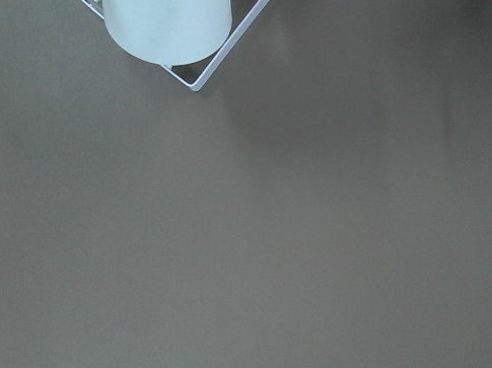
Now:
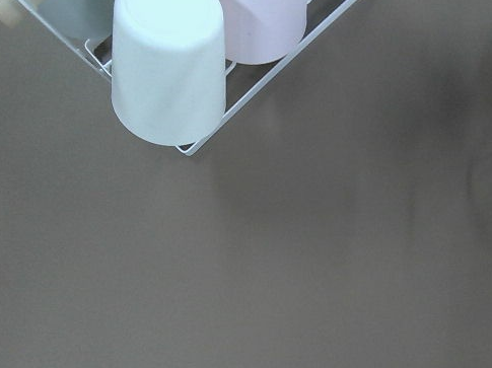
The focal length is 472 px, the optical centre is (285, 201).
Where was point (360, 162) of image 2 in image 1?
[384, 71]
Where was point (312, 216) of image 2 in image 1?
[340, 137]
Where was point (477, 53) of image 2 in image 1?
out of view
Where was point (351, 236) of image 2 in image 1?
[384, 153]
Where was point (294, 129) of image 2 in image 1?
[307, 44]
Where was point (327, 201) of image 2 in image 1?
[353, 118]
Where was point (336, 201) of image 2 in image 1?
[363, 117]
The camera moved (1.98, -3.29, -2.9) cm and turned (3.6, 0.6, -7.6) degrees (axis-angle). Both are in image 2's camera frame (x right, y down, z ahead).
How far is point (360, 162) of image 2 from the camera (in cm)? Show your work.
In image 1: (384, 71)
Lens distortion: small
Without the rotation = (384, 71) rotated by (-3.6, -0.6, 7.6) degrees = (392, 116)
Shift in y = 116 - 162 = -46 px
Pixels from centre = 116 - 201 = -85 px
Depth = (focal length * move down - pixels from centre * move ahead) / shift = (472 * (-3.29) - (-85) * (-2.9)) / (-46) = (-1552.88 - 246.5) / (-46) = -1799.38 / (-46) = 39.1 cm
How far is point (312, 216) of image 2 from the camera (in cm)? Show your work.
In image 1: (340, 137)
Lens distortion: small
Without the rotation = (340, 137) rotated by (-3.6, -0.6, 7.6) degrees = (341, 174)
Shift in y = 174 - 216 = -42 px
Pixels from centre = 174 - 201 = -27 px
Depth = (focal length * move down - pixels from centre * move ahead) / shift = (472 * (-3.29) - (-27) * (-2.9)) / (-42) = (-1552.88 - 78.3) / (-42) = -1631.18 / (-42) = 38.8 cm
